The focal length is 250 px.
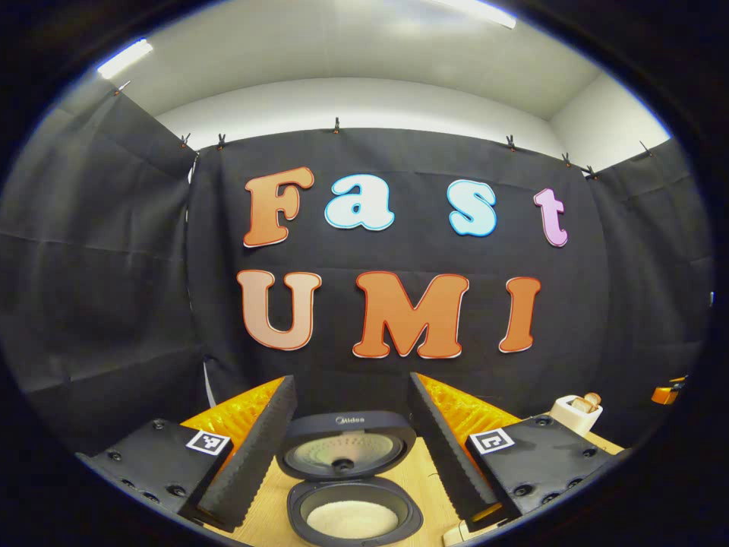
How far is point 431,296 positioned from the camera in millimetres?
747

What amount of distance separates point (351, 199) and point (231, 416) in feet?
2.645

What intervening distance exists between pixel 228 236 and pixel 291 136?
0.560m

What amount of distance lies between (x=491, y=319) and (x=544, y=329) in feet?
0.808

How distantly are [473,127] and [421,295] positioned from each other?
3.185 feet

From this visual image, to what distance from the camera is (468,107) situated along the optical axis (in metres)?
0.971

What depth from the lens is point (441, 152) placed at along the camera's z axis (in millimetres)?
810

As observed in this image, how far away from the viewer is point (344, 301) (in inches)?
29.96

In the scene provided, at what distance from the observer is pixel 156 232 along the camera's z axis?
61.6 cm

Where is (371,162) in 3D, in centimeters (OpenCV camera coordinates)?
(3.3, -47.3, 82.2)

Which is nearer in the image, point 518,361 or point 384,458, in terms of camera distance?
point 384,458

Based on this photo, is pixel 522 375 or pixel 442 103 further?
pixel 442 103

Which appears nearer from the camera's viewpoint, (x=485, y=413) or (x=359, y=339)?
(x=485, y=413)

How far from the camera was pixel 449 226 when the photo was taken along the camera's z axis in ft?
2.535

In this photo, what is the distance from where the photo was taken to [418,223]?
78.3 centimetres

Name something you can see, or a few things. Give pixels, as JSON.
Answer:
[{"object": "rice cooker", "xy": [351, 501]}]

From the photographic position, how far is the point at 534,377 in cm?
66.6

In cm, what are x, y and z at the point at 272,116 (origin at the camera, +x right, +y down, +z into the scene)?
(-44.0, -90.1, 91.2)
